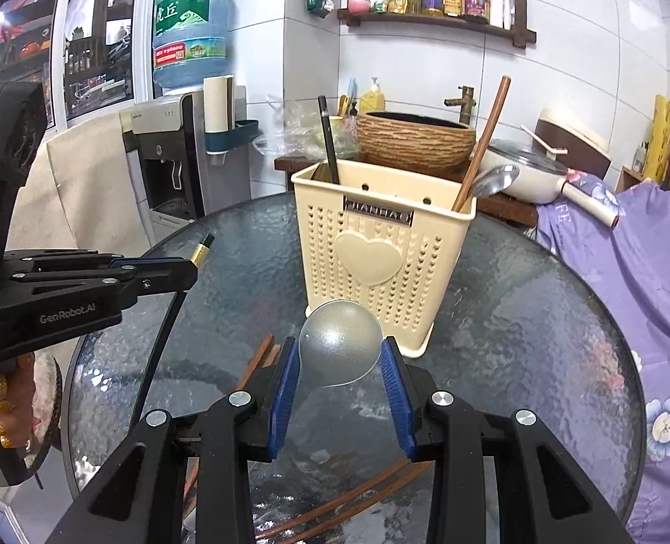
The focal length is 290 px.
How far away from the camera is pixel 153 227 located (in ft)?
3.186

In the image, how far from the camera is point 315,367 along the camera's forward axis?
4.65 inches

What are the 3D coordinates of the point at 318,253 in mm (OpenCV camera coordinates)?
(-15, -16, 250)

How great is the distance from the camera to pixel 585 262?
1.630ft

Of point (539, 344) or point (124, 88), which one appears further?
point (124, 88)

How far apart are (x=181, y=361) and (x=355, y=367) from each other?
0.219 m

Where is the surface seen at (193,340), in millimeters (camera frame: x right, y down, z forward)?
(-152, 74, 277)

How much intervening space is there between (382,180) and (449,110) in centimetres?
95.0

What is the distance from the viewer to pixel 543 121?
25.70 inches

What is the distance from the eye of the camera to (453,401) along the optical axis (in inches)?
2.87

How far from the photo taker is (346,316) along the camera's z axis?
0.412ft

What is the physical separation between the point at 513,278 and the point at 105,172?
1177mm

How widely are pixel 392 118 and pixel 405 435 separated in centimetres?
105.6

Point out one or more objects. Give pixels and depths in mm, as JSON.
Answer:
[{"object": "frosted silver metal spoon", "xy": [339, 355], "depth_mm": 118}, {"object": "cream perforated plastic utensil basket", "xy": [376, 268], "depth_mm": 227}]

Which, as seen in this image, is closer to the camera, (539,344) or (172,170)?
(539,344)

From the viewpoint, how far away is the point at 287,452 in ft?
0.624

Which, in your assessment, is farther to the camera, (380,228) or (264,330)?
(264,330)

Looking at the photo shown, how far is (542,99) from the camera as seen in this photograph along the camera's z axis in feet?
2.336
